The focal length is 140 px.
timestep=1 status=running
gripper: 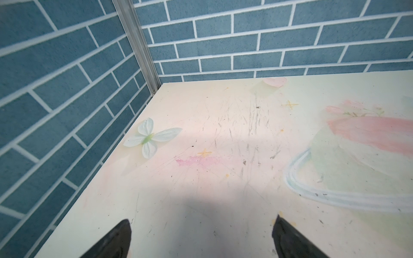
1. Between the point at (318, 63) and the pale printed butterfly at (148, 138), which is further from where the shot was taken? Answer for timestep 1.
point at (318, 63)
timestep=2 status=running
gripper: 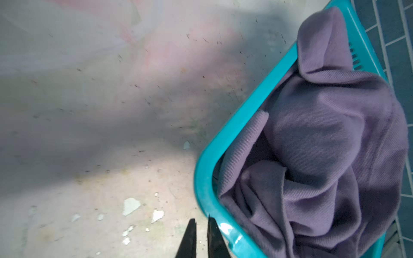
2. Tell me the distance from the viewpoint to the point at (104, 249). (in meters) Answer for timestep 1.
0.067
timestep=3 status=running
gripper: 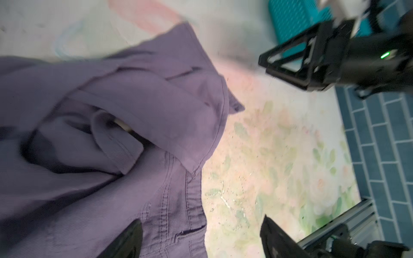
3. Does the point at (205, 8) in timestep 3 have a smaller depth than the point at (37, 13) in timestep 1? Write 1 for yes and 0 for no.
0
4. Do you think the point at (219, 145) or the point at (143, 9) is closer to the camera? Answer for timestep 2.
point at (219, 145)
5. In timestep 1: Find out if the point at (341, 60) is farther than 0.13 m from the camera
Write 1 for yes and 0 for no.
1
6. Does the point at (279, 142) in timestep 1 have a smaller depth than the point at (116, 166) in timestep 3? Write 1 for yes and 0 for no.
0
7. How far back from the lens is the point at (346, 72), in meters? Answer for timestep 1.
0.340
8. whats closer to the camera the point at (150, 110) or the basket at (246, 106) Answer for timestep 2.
basket at (246, 106)
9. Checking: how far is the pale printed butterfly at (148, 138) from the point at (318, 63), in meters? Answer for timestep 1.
0.413
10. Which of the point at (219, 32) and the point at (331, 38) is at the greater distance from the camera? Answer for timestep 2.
point at (219, 32)
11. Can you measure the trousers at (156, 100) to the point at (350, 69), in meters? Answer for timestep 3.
0.274
